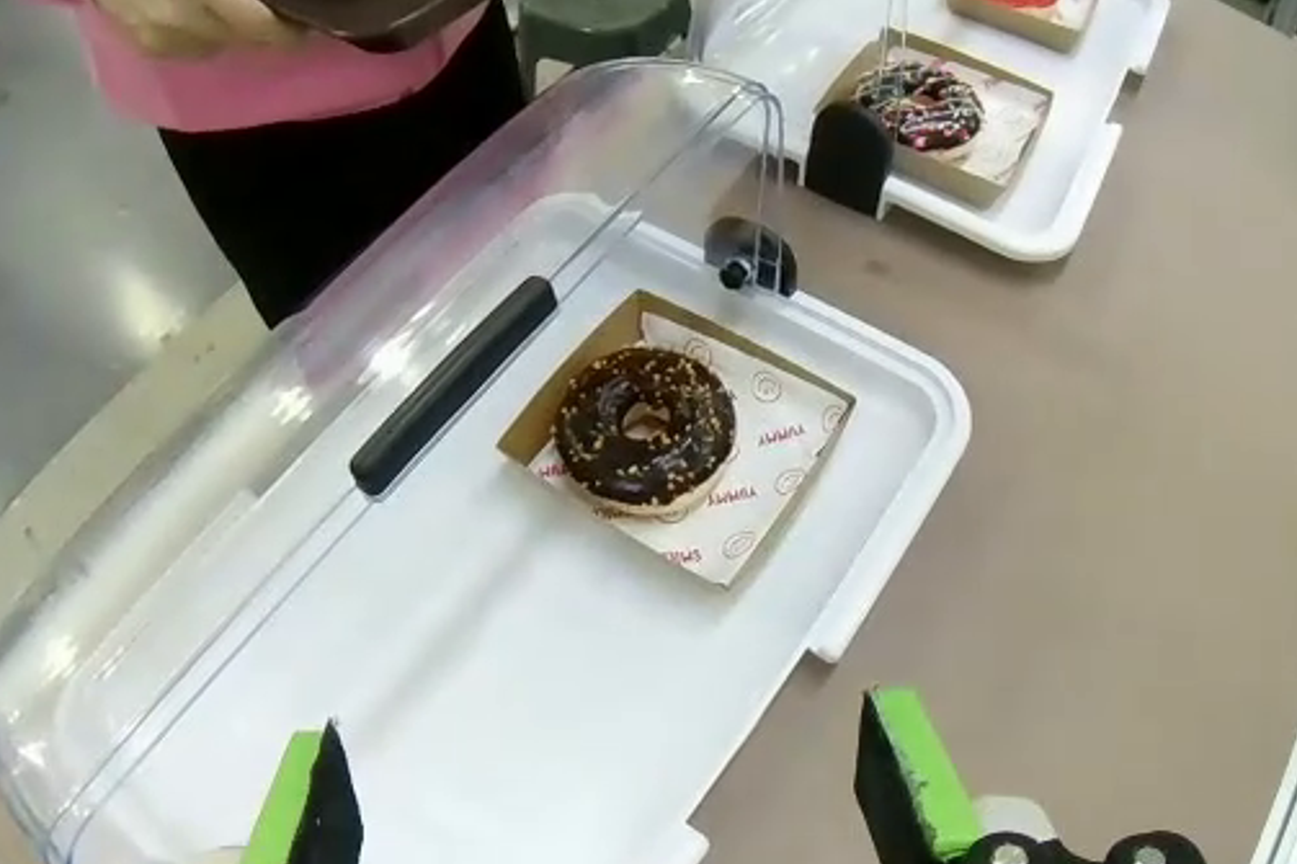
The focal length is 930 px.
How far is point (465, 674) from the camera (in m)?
0.447
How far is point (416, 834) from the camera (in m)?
0.407
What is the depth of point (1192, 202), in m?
0.571
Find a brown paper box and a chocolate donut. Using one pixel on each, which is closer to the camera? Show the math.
Brown paper box: pixel (1006, 19), depth ≈ 66.0 cm
Chocolate donut: pixel (645, 419), depth ≈ 48.3 cm
Comparison: 48.3 < 66.0
Closer: chocolate donut
